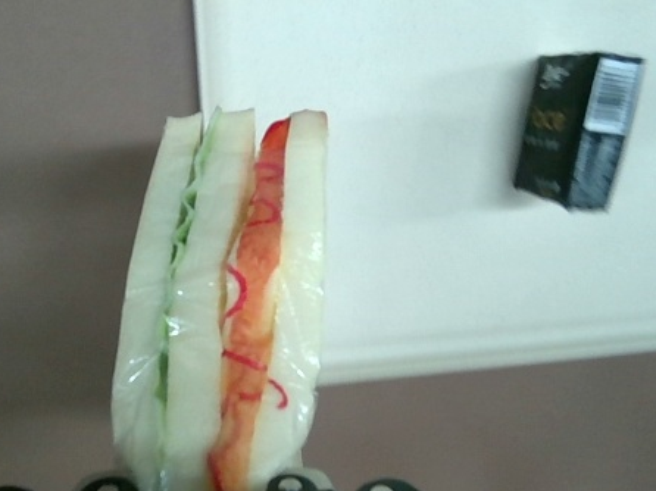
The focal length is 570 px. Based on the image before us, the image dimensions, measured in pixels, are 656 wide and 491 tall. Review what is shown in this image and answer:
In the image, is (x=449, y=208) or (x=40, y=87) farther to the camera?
(x=449, y=208)

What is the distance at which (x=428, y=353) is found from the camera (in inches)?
13.80

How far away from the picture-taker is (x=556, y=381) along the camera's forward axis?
14.75 inches

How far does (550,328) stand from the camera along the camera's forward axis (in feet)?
1.19

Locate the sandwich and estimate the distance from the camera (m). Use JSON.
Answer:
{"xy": [227, 344], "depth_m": 0.128}

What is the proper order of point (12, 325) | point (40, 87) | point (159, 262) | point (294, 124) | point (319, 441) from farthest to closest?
1. point (319, 441)
2. point (12, 325)
3. point (40, 87)
4. point (294, 124)
5. point (159, 262)

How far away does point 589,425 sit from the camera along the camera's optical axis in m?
0.39

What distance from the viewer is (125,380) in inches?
5.02

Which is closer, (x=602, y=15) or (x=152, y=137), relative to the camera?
(x=152, y=137)

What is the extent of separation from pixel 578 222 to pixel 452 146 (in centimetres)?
9.4

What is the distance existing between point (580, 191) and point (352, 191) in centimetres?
11.3

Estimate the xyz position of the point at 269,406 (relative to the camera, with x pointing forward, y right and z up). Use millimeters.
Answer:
(125, -13, -35)

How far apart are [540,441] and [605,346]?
0.245 feet

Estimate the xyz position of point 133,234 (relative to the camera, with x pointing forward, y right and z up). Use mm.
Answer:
(298, -104, 6)

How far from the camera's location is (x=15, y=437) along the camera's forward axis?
314 mm

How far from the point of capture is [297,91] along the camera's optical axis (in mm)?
293

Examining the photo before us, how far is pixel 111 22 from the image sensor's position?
0.877 ft

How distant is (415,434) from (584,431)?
116 mm
